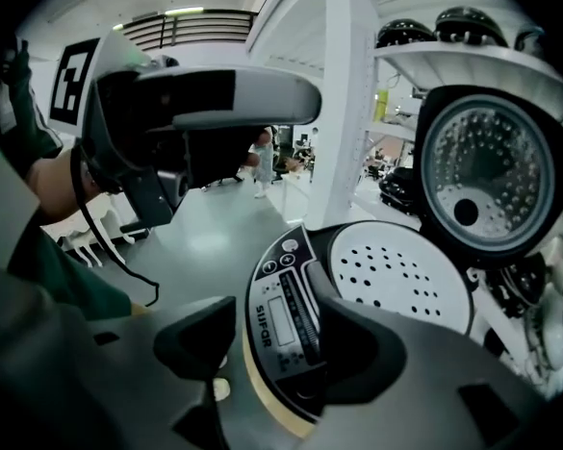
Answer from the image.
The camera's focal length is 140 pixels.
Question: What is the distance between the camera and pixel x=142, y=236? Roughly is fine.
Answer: about 1.43 m

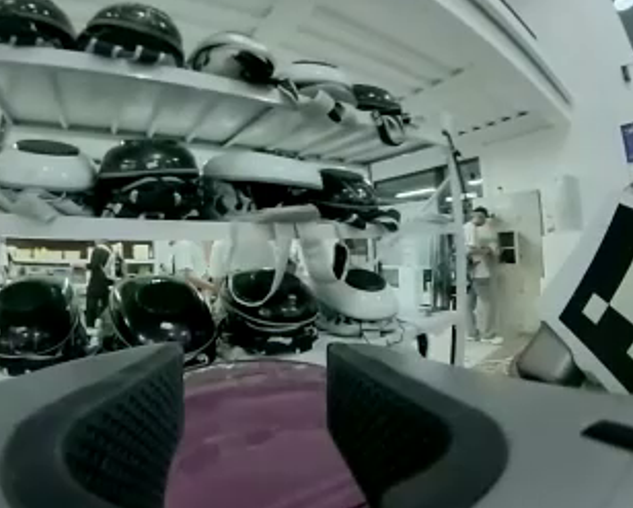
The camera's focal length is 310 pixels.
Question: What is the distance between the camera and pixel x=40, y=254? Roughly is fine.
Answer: about 3.89 m

